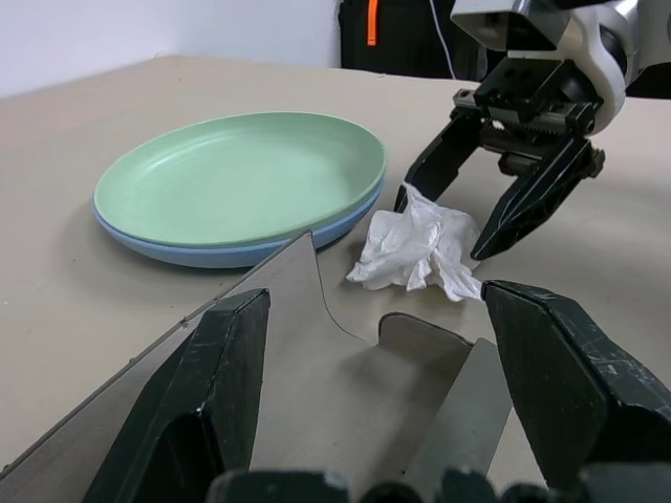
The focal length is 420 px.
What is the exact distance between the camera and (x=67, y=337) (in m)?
0.19

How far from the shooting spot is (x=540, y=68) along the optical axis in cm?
20.4

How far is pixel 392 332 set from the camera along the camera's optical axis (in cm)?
18.1

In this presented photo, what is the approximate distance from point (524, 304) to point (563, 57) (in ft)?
0.56

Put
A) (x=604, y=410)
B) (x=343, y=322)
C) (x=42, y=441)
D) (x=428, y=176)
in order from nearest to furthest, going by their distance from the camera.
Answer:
(x=604, y=410) < (x=42, y=441) < (x=343, y=322) < (x=428, y=176)

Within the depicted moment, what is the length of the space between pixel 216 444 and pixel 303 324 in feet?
0.40

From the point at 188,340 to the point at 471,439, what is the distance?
0.09 metres

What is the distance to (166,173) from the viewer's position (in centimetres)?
31.6

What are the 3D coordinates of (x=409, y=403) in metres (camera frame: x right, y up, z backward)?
(0.029, -0.058, -0.164)

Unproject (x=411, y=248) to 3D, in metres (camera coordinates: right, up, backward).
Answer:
(0.037, 0.004, -0.207)

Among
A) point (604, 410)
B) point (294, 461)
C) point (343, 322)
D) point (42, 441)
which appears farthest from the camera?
point (343, 322)

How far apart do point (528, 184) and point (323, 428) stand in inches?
5.54

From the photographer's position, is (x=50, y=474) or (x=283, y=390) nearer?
(x=50, y=474)

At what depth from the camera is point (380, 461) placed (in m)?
0.14

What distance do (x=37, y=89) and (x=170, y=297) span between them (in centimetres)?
57.8

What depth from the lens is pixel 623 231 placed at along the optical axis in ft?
0.84

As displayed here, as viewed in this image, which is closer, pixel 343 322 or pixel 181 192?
pixel 343 322

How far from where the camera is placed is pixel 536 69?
0.20 meters

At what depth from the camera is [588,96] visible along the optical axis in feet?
0.67

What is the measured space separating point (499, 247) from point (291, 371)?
0.11 metres

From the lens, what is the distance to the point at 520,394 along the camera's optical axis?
3.35 inches

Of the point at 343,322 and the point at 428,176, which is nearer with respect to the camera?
the point at 343,322

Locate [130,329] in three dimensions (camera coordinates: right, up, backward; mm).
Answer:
(-98, -35, -196)
